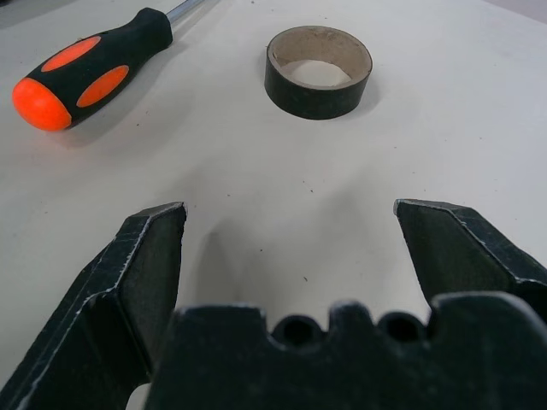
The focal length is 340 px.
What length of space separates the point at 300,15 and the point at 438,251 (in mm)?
180

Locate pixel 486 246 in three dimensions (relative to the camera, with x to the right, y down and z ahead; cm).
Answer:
(4.2, 0.9, 6.5)

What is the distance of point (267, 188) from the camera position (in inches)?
5.32

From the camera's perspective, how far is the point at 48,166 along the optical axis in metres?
0.129

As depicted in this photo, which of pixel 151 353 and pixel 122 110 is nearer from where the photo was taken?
pixel 151 353

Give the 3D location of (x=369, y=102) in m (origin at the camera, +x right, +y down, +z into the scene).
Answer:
(0.050, -0.050, 0.169)

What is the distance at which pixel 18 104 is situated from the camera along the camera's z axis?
0.422ft

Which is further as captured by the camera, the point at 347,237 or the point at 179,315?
the point at 347,237

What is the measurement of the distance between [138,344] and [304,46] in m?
0.164

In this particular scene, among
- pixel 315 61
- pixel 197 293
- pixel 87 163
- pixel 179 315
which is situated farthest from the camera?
pixel 315 61

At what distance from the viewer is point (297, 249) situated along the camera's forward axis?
121mm

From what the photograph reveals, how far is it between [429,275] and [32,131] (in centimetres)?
15.4

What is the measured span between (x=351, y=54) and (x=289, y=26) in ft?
0.163

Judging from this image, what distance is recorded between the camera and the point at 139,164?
0.442 ft

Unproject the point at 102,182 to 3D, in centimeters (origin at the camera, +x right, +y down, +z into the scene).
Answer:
(-6.4, -0.8, 12.8)

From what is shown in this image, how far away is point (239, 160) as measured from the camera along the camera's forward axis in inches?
5.58

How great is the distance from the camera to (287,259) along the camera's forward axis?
0.119 metres

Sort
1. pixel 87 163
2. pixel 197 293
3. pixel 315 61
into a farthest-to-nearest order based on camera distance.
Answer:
pixel 315 61, pixel 87 163, pixel 197 293

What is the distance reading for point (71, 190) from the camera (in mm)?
125

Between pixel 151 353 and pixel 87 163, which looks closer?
pixel 151 353

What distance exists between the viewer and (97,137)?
13.9 cm

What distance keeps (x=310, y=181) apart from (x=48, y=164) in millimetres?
103
